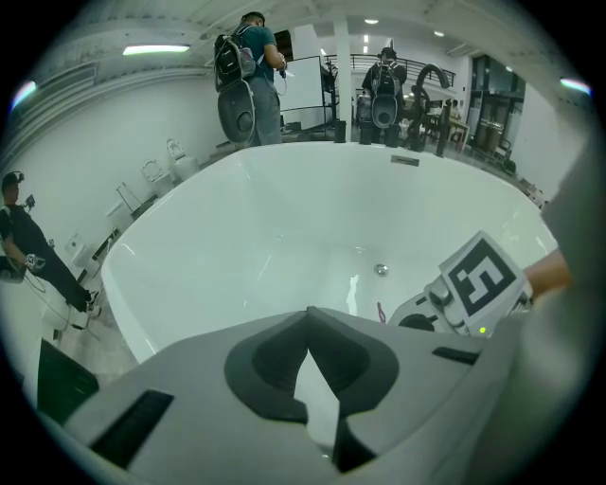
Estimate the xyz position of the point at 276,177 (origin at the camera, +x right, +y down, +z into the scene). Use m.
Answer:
(-0.134, -0.288, 0.604)

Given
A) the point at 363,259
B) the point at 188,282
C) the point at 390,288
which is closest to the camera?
the point at 188,282

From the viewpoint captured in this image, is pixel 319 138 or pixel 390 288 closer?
pixel 390 288

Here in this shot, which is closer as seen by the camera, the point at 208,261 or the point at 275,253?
the point at 208,261

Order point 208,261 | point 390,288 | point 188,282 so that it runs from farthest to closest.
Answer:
point 390,288
point 208,261
point 188,282

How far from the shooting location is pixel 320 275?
618 millimetres

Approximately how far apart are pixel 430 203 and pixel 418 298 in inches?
21.64

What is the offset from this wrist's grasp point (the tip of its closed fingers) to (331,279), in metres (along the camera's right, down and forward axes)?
(0.105, 0.113, 0.493)

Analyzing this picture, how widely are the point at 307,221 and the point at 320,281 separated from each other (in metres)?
0.291

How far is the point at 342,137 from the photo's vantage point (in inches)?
19.01

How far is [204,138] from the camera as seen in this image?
3.092 metres

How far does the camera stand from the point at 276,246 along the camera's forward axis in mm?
716

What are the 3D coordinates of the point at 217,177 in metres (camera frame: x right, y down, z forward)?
(-0.348, -0.252, 0.483)

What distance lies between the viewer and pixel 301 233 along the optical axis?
0.730 meters

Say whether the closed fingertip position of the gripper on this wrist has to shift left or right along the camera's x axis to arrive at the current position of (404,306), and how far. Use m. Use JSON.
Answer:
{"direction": "right", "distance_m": 0.132}

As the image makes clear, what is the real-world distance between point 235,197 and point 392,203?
0.664m

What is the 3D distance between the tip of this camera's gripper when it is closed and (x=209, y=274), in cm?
47.9

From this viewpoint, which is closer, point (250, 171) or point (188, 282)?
point (188, 282)

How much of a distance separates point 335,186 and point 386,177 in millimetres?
209

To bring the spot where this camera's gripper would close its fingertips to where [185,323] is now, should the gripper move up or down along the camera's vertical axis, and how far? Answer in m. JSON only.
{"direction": "down", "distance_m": 0.201}

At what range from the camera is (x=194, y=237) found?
1.329 feet

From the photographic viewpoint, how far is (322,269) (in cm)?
63.6

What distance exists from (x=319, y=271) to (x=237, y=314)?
38.6 cm

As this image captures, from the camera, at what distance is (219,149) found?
3.763m

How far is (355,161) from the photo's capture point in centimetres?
49.5

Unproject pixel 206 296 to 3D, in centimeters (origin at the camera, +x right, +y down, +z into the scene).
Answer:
(-33.8, 18.6, 41.5)

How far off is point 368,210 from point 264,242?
50.7cm
